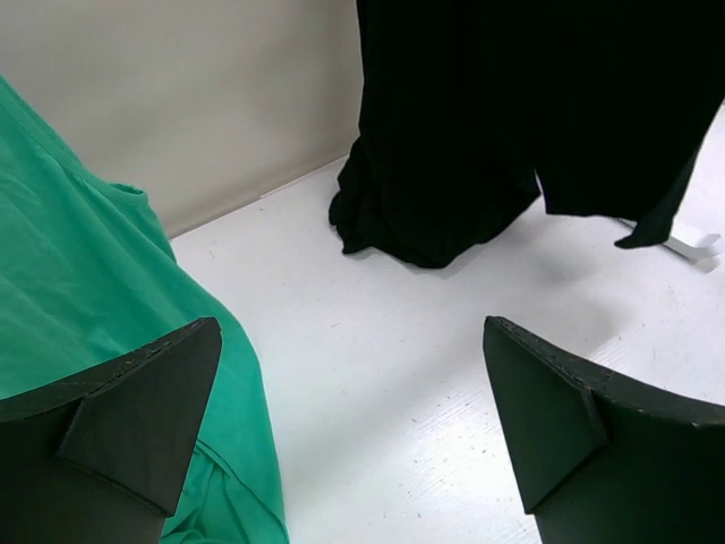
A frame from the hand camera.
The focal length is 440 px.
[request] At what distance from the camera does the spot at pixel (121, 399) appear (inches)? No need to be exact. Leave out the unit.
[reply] 4
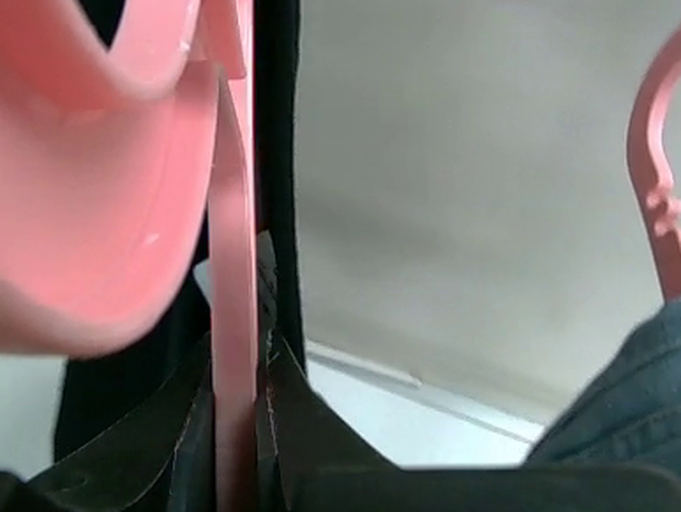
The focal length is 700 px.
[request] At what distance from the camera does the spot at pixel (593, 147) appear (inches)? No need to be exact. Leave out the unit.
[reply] 18
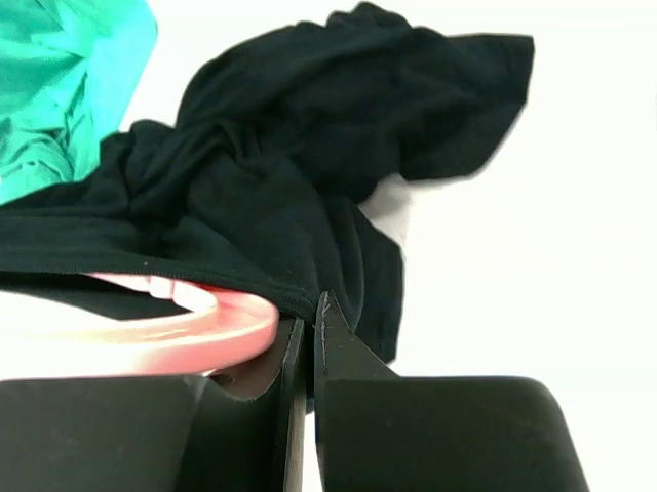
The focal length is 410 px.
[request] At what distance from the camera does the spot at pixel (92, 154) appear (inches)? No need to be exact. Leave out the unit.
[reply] 19
